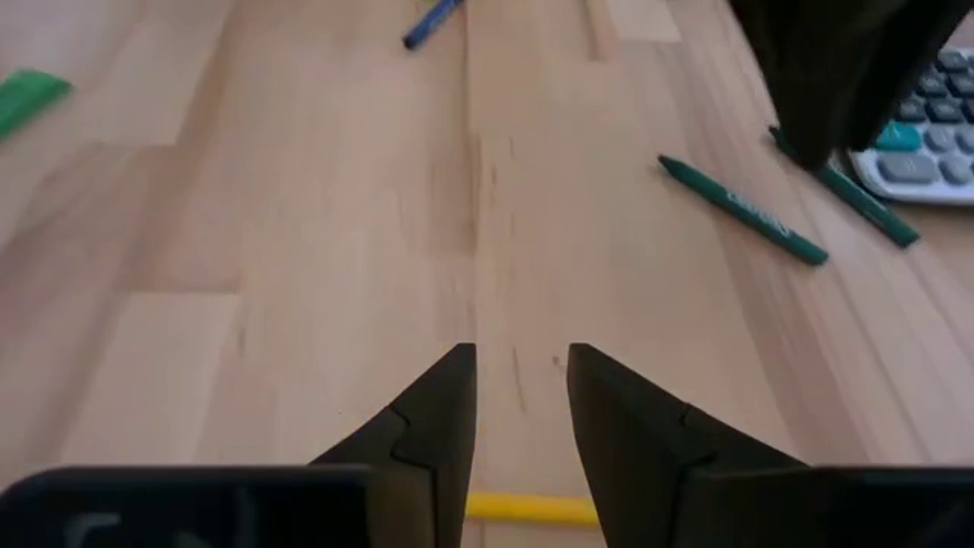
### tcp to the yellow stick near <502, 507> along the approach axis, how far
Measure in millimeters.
about 24 mm

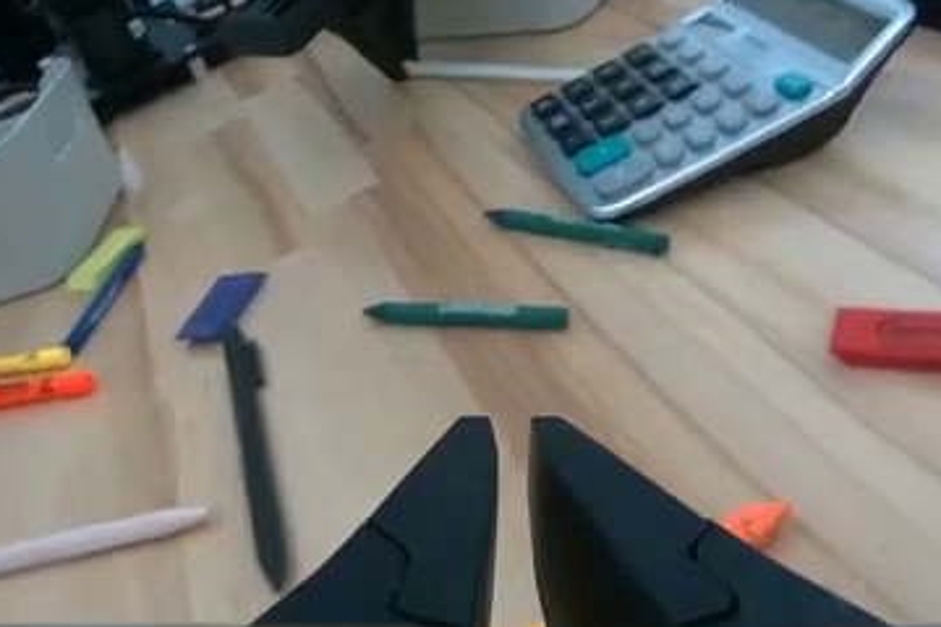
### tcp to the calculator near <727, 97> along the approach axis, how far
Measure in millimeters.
about 271 mm

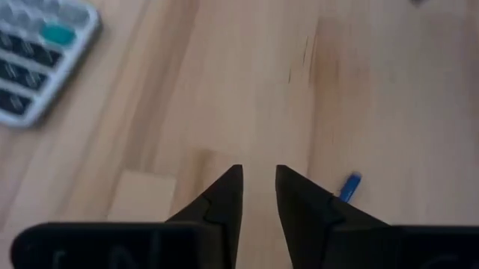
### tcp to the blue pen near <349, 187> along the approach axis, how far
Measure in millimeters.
about 53 mm

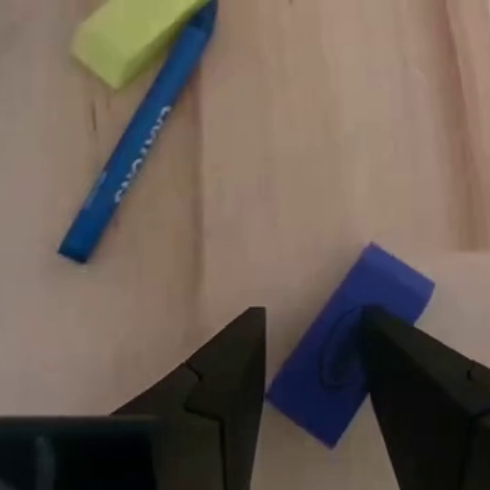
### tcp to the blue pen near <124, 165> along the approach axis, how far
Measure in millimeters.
about 23 mm

